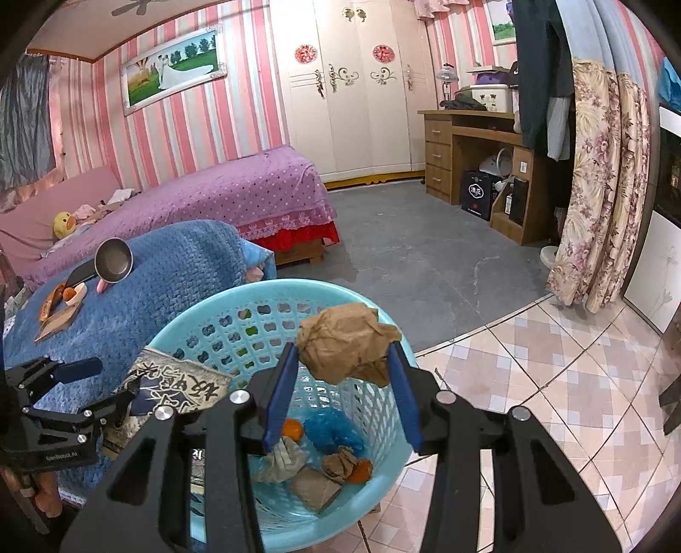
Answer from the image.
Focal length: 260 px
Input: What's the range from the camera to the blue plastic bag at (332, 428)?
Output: 1.0 feet
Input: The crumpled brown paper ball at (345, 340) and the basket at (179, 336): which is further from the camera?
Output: the basket
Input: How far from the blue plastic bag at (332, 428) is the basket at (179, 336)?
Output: 0.8 feet
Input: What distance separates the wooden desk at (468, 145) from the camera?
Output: 5.1 feet
